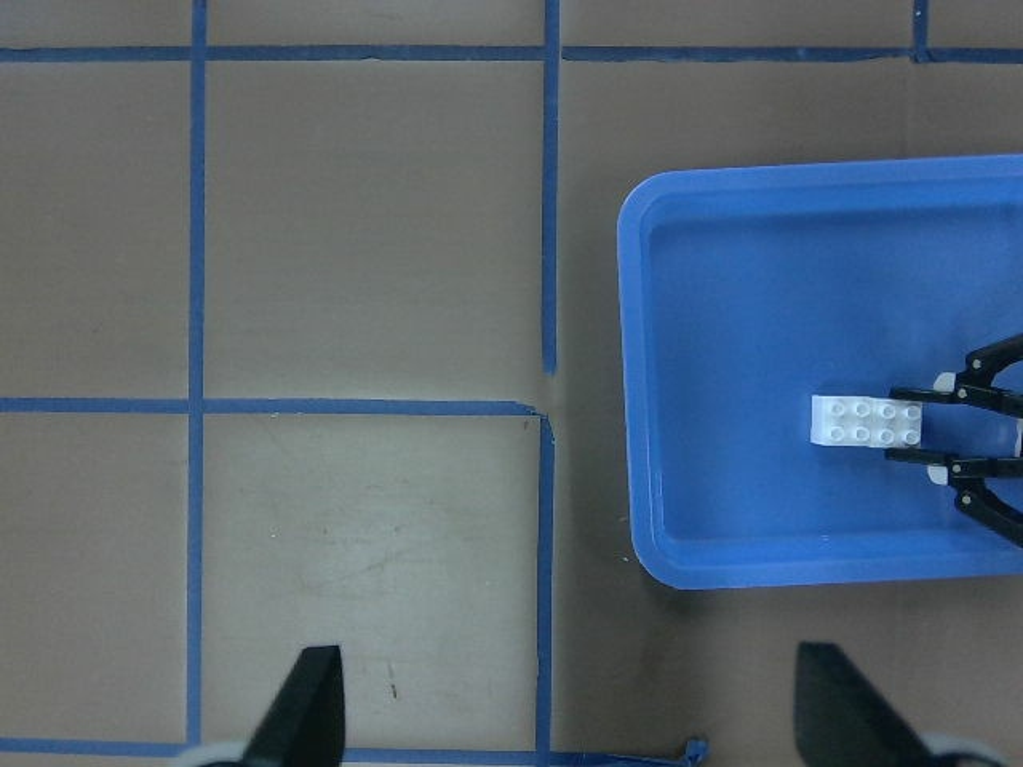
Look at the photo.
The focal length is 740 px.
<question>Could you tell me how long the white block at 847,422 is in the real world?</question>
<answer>6.8 cm</answer>
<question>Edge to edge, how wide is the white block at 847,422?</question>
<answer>3.2 cm</answer>
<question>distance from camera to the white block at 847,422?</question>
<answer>48.0 cm</answer>
